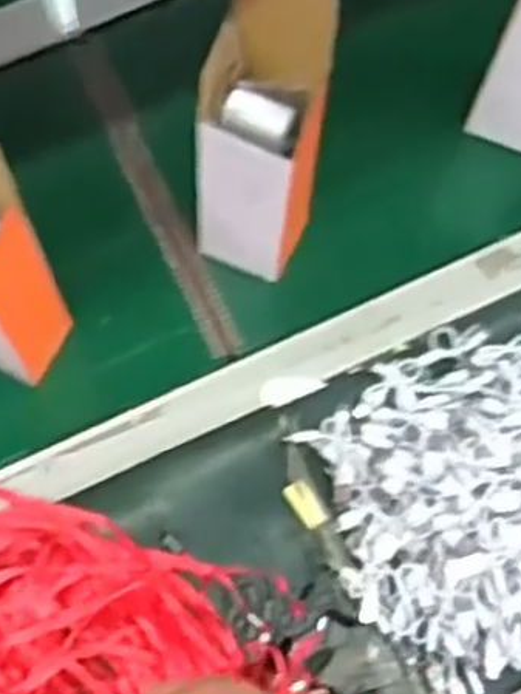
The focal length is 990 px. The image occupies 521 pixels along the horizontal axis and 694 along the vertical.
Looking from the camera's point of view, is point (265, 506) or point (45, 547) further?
point (265, 506)

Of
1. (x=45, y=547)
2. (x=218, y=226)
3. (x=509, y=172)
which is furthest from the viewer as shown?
(x=509, y=172)

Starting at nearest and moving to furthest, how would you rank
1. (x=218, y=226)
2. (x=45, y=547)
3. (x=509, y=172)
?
(x=45, y=547) < (x=218, y=226) < (x=509, y=172)

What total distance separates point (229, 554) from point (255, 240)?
0.221m

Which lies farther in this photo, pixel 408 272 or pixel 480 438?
pixel 408 272

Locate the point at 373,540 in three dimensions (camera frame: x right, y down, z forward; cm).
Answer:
(7.8, 13.3, 67.4)

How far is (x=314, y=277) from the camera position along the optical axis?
0.811 m

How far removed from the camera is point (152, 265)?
807 mm

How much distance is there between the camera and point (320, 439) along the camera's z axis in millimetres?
714

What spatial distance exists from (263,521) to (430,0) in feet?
1.301

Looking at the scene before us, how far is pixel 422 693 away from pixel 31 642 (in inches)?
10.60

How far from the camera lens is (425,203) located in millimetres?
818

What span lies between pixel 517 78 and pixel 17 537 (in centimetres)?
46.9

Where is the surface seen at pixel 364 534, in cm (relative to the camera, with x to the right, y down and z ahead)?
(7.2, 13.0, 68.1)

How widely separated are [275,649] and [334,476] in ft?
0.425

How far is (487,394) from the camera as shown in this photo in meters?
0.723

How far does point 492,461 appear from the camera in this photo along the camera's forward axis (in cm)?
69.3

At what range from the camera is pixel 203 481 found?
0.704 meters

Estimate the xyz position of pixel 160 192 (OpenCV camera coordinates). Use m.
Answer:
(-0.079, -0.118, 0.793)

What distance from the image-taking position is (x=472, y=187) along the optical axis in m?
0.824

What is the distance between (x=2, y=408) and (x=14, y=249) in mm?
248

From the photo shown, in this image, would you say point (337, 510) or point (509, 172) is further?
point (509, 172)

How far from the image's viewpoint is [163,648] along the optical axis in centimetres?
63.7
